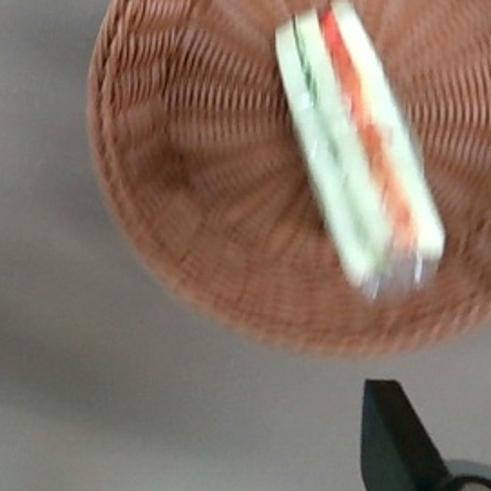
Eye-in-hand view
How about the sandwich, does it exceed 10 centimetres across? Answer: no
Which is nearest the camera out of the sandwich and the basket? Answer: the sandwich
